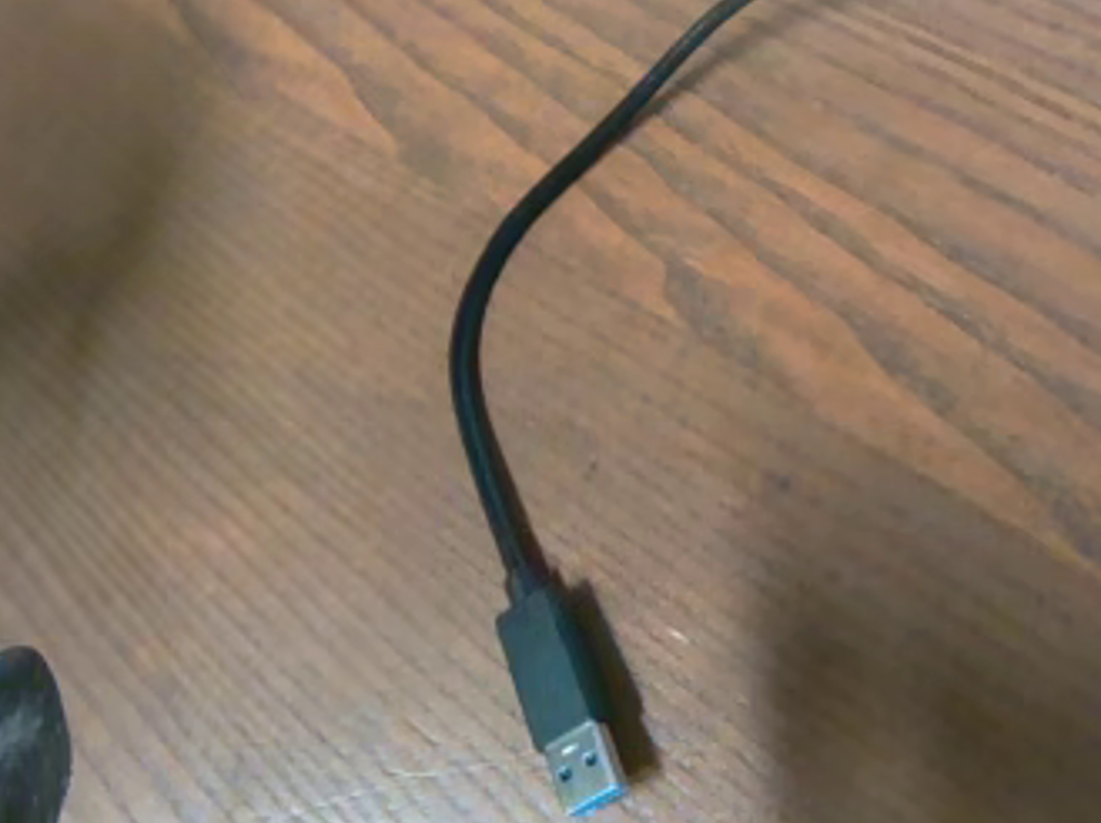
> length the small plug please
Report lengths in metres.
0.041 m
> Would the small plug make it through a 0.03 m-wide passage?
yes
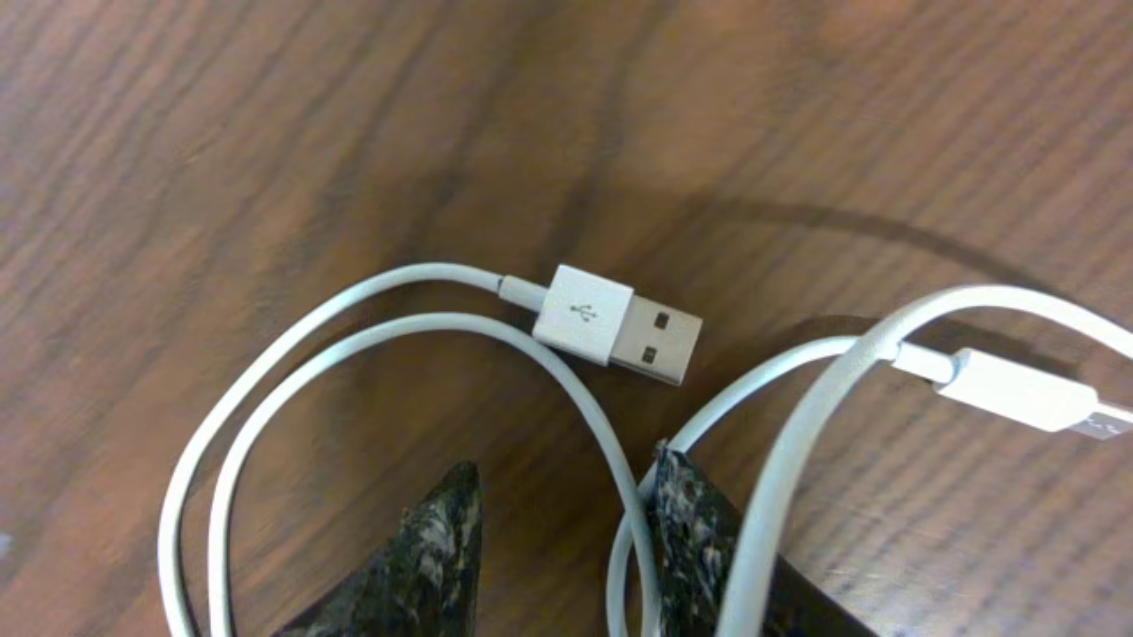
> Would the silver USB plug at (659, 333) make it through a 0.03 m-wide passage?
yes
